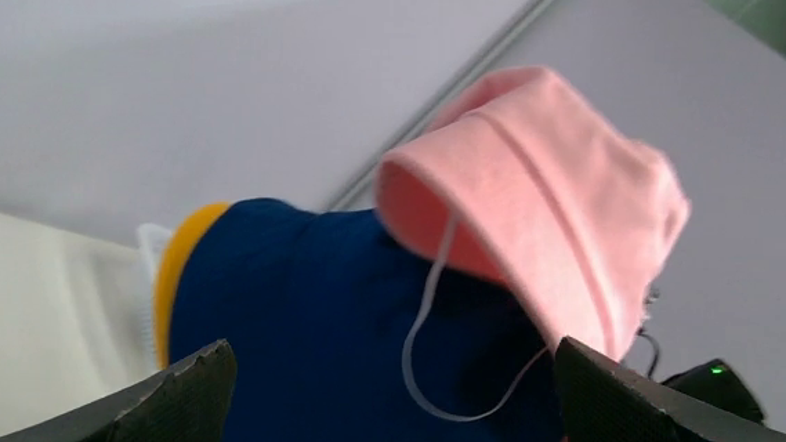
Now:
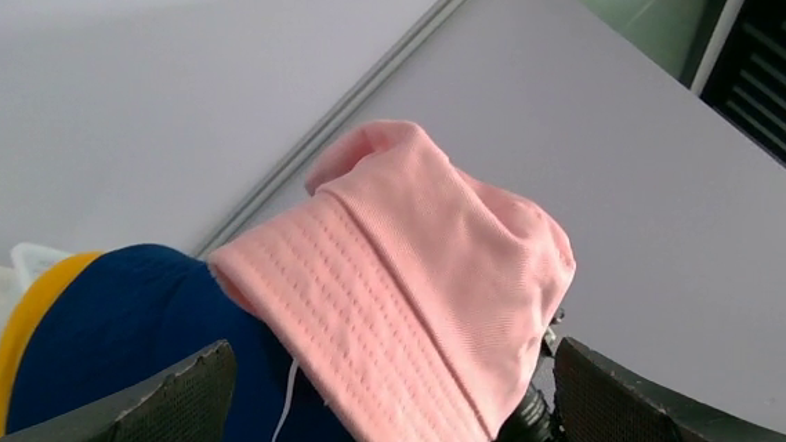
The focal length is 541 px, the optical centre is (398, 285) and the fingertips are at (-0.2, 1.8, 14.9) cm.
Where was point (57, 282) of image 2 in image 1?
[197, 228]
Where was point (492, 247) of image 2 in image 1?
[625, 168]
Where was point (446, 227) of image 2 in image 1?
[584, 148]
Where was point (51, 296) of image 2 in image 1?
[194, 239]
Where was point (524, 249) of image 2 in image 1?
[652, 172]
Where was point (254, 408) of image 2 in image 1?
[378, 326]
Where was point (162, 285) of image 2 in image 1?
[293, 226]
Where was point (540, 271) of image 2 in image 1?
[664, 198]
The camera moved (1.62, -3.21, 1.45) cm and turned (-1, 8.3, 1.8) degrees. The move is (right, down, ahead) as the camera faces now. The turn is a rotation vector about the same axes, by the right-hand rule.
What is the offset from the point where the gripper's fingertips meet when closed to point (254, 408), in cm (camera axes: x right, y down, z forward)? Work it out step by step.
Same point in image 1: (378, 326)
Lens distortion: small
Without the rotation = (378, 326) rotated by (1, -8.3, -1.8) degrees = (300, 319)
Parallax in y = 319 - 408 = -89 px
Pixels from centre = 319 - 285 = 34 px
Depth = (focal length · move down - pixels from centre · move ahead) / parallax = (541 · (-3.21) - 34 · 1.45) / (-89) = (-1736.61 - 49.3) / (-89) = -1785.91 / (-89) = 20.1 cm
Right of the camera = (x - centre x) · depth / focal length = (254 - 398) · 20.1 / 541 = -5.4 cm
Down from the camera = (y - centre y) · depth / focal length = (408 - 285) · 20.1 / 541 = 4.6 cm
Offset = (right, down, depth) - fingertips = (-5.4, 4.6, 20.1) - (-0.2, 1.8, 14.9) = (-5.2, 2.8, 5.2) cm
Between the fingers? no
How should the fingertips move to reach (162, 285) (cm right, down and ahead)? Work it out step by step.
Same point in image 1: (293, 226)
Lens distortion: small
Without the rotation = (293, 226) rotated by (1, -8.3, -1.8) degrees = (206, 219)
Parallax in y = 219 - 285 = -66 px
Pixels from centre = 219 - 285 = -66 px
Depth = (focal length · move down - pixels from centre · move ahead) / parallax = (541 · (-3.21) - (-66) · 1.45) / (-66) = (-1736.61 - (-95.7)) / (-66) = -1640.91 / (-66) = 24.9 cm
Right of the camera = (x - centre x) · depth / focal length = (162 - 398) · 24.9 / 541 = -10.9 cm
Down from the camera = (y - centre y) · depth / focal length = (285 - 285) · 24.9 / 541 = 0.0 cm
Offset = (right, down, depth) - fingertips = (-10.9, 0.0, 24.9) - (-0.2, 1.8, 14.9) = (-10.7, -1.8, 10.0) cm
Between the fingers? no
